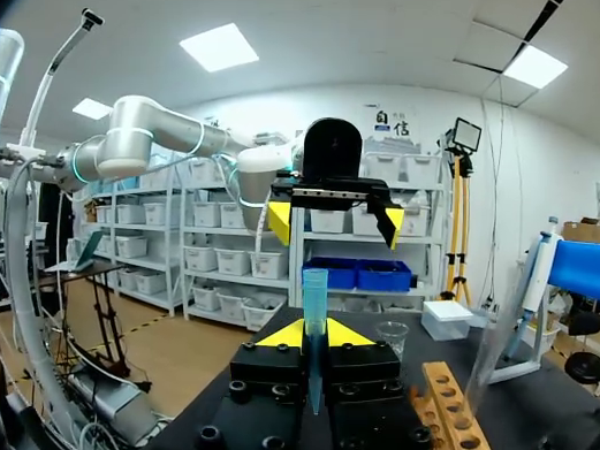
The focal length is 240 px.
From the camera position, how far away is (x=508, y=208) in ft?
6.329

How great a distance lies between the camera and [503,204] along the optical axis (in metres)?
1.945

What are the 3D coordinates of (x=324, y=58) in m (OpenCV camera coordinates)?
(0.205, -1.641, 1.967)

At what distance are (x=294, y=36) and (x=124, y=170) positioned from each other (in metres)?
2.002

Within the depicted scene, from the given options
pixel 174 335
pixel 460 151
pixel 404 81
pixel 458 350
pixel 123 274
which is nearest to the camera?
pixel 458 350

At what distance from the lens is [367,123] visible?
7.605ft

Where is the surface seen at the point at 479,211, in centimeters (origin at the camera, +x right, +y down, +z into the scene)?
(184.4, -16.1, 200.6)

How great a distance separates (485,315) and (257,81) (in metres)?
2.927

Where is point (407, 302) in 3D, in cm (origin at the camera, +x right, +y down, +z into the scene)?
(101.9, 73.8, 208.2)

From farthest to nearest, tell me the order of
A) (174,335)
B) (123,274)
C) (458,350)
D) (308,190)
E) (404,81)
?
(123,274)
(404,81)
(174,335)
(458,350)
(308,190)

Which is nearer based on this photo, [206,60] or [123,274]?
[206,60]

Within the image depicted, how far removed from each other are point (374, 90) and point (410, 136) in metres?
0.665

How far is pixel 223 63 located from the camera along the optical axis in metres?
1.996

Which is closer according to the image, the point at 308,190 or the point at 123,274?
the point at 308,190

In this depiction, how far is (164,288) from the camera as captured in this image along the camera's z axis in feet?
8.655

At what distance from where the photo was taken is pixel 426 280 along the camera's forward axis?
1.876 m

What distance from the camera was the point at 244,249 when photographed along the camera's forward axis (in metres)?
2.503

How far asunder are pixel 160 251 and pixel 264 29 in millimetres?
2819

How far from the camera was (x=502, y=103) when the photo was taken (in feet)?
6.144

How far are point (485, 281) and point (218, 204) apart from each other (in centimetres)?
284.0

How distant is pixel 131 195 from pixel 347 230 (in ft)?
9.836

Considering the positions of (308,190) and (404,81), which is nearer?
(308,190)

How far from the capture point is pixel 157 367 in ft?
4.241
